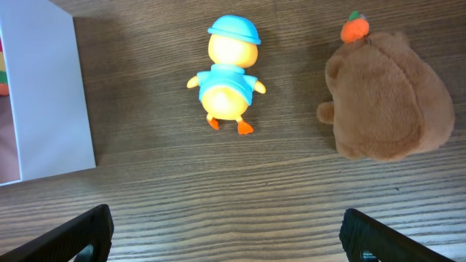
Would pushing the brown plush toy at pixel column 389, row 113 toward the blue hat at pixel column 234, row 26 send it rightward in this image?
No
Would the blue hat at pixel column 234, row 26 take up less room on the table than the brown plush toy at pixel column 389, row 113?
Yes
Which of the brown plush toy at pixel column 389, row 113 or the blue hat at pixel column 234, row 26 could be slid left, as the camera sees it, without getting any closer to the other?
The blue hat
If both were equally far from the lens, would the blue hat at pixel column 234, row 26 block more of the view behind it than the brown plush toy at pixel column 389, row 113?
No
